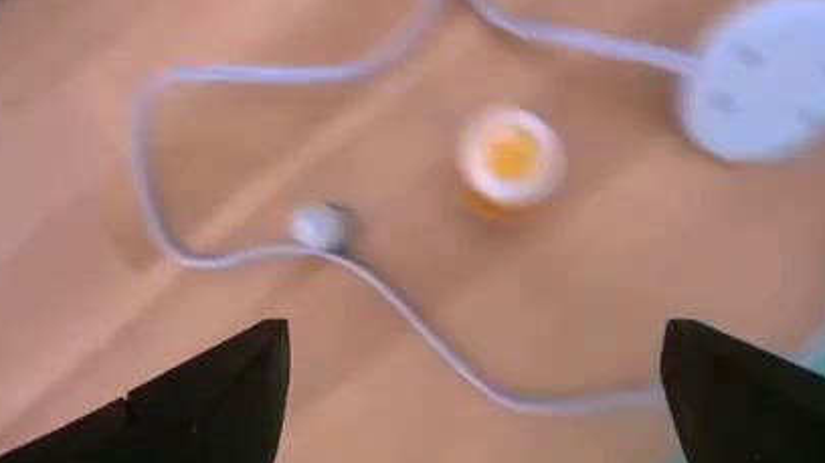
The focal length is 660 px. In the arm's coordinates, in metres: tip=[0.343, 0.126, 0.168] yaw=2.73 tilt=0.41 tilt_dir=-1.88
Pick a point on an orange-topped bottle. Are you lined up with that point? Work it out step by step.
Orange-topped bottle: pixel (510, 154)
Spot straight below the gripper: (439, 305)
Gap right in the image ≈ 0.019 m
Gap up in the image ≈ 0.047 m
Image right, in the arm's axes = (cos(yaw), sin(yaw)) = (cos(2.73), sin(2.73)) = (-0.916, 0.400)
Image up, in the arm's axes = (-sin(yaw), cos(yaw)) = (-0.400, -0.916)
Move = gap right × image right + gap up × image up = 0.019 × (-0.916, 0.400) + 0.047 × (-0.400, -0.916) = (-0.036, -0.035) m
Goal = tip + move = (0.343, 0.126) + (-0.036, -0.035) = (0.307, 0.091) m
Length of the move = √((-0.036)² + (-0.035)²) = 0.050 m
Lined up (within 0.02 m)? 0.050 ≥ 0.02, so no
